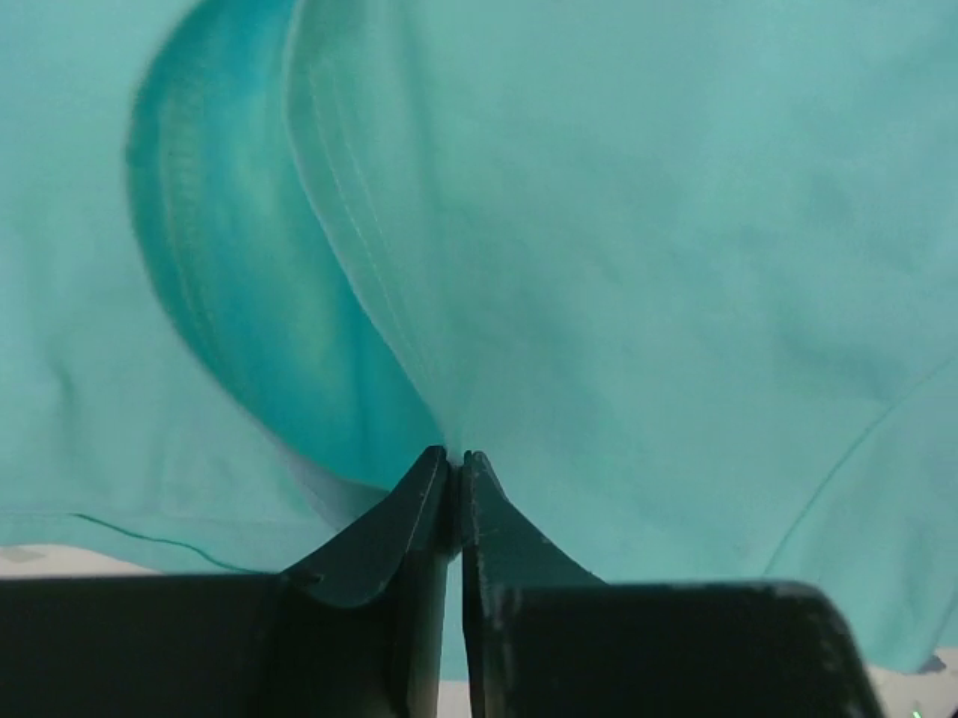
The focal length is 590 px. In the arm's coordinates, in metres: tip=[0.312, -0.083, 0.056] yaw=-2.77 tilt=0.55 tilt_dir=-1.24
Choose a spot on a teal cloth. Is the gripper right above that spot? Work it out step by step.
Teal cloth: at (626, 250)
Where the gripper would land: (457, 402)
Error right in the image ~ 0.054 m
Error up in the image ~ 0.048 m
Image right, in the arm's axes = (cos(yaw), sin(yaw)) = (cos(-2.77), sin(-2.77)) = (-0.932, -0.363)
Image up, in the arm's axes = (-sin(yaw), cos(yaw)) = (0.363, -0.932)
Move = error right * image right + error up * image up = 0.054 * (-0.932, -0.363) + 0.048 * (0.363, -0.932) = (-0.033, -0.064) m
Goal = tip + move = (0.312, -0.083) + (-0.033, -0.064) = (0.279, -0.147) m
Distance to move = sqrt((-0.033)**2 + (-0.064)**2) = 0.072 m
Lined up (within 0.02 m)? 0.072 >= 0.02, so no
